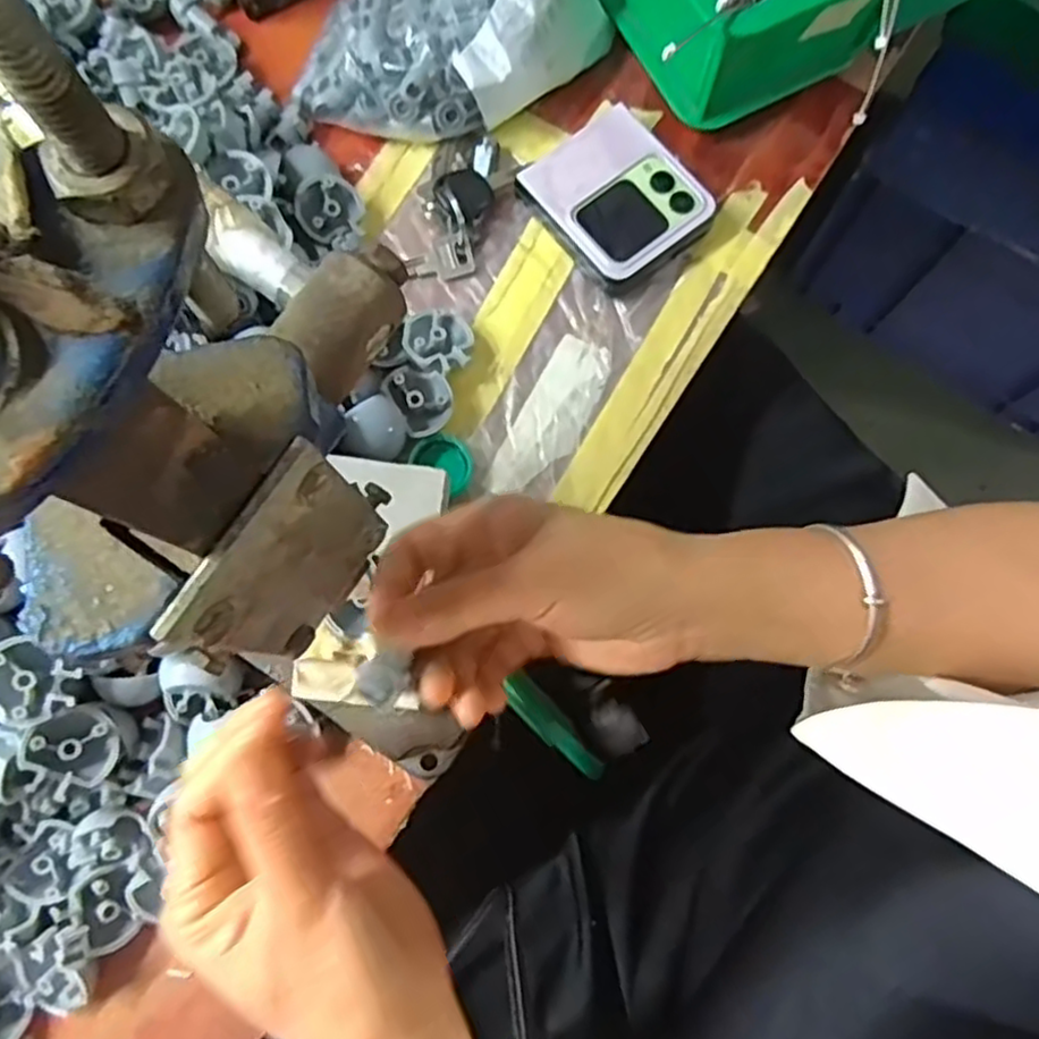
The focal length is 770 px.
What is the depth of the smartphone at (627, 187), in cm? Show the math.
Edge pixels: (565, 141), (669, 257)
True size across the line of sight: about 8.5 cm
Size in the image = sqrt((669 - 565)^2 + (257 - 141)^2) = 156 px
Distance = focal length * true size / size in the image = 770 * 8.5 / 156 = 42.0 cm
